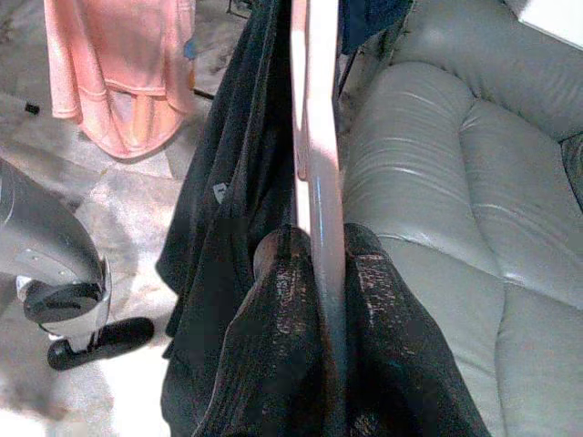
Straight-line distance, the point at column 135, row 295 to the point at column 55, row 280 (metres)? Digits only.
0.437
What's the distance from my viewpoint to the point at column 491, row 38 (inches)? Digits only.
34.5
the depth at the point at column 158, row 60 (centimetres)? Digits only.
82.6
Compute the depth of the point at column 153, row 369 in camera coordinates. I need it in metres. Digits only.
0.737
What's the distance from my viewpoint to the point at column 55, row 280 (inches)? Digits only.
15.8
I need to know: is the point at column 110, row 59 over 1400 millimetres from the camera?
Nope.
